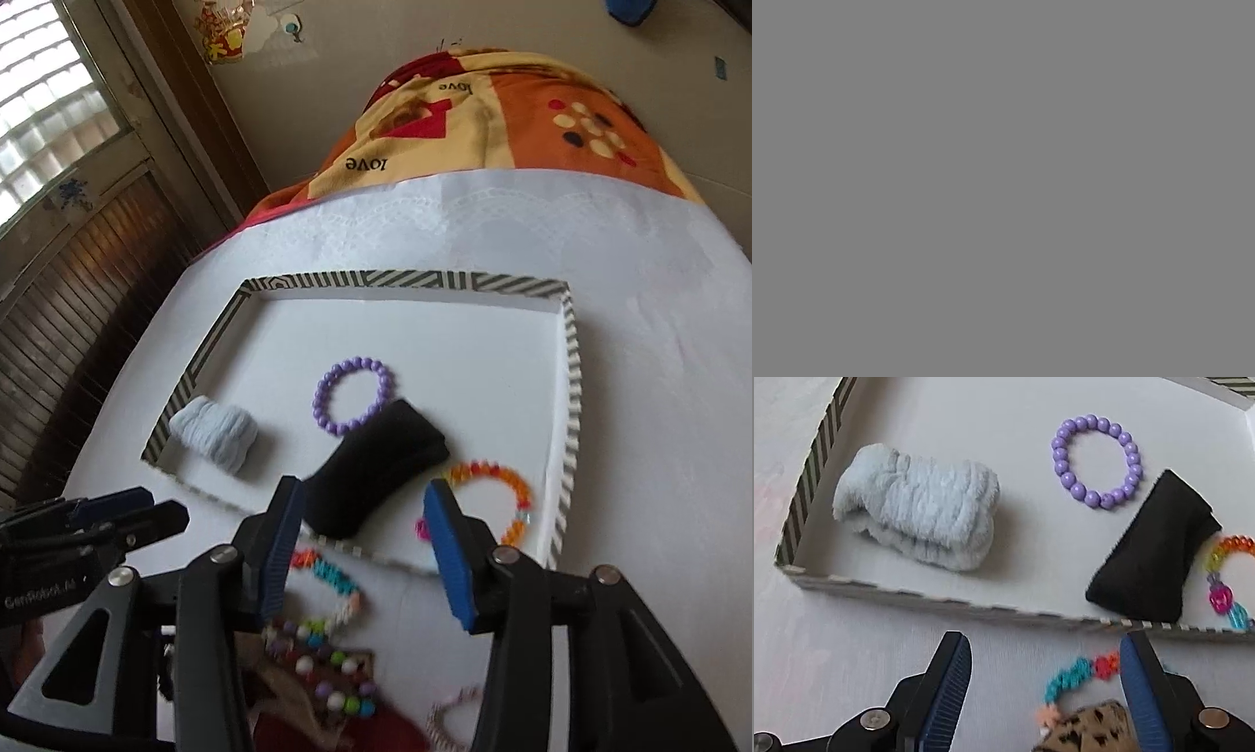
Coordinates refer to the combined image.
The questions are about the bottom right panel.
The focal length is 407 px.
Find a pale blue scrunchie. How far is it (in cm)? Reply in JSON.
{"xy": [918, 508], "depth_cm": 17.9}
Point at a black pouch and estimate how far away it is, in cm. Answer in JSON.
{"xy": [1153, 550], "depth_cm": 20.7}
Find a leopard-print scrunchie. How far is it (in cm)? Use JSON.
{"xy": [1099, 748], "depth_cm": 14.3}
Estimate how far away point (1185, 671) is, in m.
0.22
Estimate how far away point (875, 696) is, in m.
0.17
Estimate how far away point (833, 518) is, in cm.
19.9
